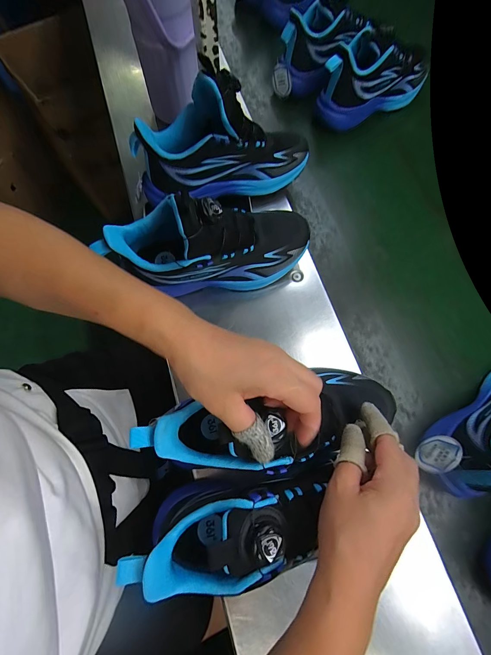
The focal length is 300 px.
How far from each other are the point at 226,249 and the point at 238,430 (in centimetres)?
19.9

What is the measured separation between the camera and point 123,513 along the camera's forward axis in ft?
0.974

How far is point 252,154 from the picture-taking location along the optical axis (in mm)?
401

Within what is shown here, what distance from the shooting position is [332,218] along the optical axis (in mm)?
484

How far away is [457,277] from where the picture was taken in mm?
434

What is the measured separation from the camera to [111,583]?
280 millimetres

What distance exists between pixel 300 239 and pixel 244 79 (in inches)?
16.70

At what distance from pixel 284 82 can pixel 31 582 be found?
2.391ft

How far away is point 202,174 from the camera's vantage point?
0.396 metres

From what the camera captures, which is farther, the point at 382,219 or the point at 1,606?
the point at 382,219

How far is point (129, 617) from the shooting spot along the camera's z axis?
1.146 feet

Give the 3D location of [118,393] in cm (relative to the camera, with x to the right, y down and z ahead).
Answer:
(-16.5, 8.6, 38.4)

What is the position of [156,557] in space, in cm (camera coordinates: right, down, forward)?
(-6.6, 17.1, 22.1)

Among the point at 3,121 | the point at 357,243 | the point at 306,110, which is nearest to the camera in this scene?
the point at 357,243

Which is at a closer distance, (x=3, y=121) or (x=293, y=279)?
(x=293, y=279)

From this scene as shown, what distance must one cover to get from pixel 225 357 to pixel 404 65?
611mm

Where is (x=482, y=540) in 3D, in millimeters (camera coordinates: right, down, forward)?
(274, 247, 342)

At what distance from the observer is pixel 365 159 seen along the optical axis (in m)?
0.537

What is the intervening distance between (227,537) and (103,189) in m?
1.245

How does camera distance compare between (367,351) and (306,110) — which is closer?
(367,351)

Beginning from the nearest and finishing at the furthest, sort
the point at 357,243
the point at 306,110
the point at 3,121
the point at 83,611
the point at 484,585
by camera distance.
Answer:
the point at 83,611 < the point at 484,585 < the point at 357,243 < the point at 306,110 < the point at 3,121

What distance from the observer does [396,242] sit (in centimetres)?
46.4

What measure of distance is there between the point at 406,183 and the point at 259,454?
51.4 centimetres
